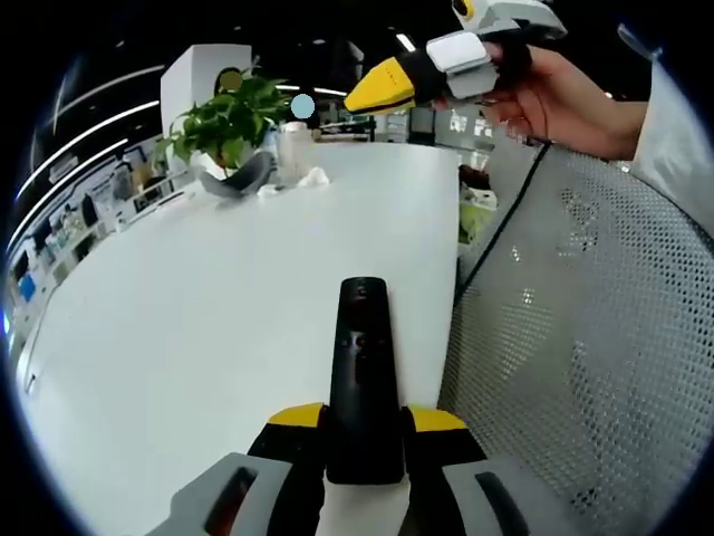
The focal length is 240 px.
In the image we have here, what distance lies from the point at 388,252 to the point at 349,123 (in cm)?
150.9

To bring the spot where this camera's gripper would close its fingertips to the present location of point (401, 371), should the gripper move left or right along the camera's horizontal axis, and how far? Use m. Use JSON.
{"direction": "right", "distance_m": 0.023}

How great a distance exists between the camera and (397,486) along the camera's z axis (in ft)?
0.28

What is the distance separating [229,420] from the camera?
11.1 centimetres

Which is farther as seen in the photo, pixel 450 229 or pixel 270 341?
pixel 450 229

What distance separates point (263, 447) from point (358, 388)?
5.7cm

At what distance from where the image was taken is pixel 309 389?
13.3cm

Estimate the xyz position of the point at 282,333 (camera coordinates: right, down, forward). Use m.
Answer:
(-0.066, 0.034, 0.168)

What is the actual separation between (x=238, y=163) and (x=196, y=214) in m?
0.15

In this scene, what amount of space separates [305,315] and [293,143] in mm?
414

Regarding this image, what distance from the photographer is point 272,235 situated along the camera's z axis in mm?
290

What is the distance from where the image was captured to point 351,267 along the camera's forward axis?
0.754ft

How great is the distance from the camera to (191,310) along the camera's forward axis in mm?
183

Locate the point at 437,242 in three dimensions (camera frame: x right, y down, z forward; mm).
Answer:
(80, -53, 267)

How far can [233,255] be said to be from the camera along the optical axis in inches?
10.07

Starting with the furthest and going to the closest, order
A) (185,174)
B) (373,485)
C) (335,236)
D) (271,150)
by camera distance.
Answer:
(185,174), (271,150), (335,236), (373,485)

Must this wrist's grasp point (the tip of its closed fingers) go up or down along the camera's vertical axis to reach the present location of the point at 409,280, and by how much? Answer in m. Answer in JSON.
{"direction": "up", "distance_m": 0.057}

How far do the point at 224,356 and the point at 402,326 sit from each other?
0.14 meters

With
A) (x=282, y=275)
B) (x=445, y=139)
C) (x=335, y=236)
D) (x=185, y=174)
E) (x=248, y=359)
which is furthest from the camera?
(x=445, y=139)

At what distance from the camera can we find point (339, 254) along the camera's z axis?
24.9 centimetres

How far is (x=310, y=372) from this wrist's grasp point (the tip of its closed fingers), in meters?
0.04

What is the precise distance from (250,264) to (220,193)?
0.892ft

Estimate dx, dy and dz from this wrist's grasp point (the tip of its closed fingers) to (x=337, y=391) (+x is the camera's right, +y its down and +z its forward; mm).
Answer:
(-14, 3, -12)

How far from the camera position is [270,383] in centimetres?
13.5

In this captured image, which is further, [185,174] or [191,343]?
[185,174]

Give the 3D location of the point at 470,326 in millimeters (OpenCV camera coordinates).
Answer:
(82, 31, 178)
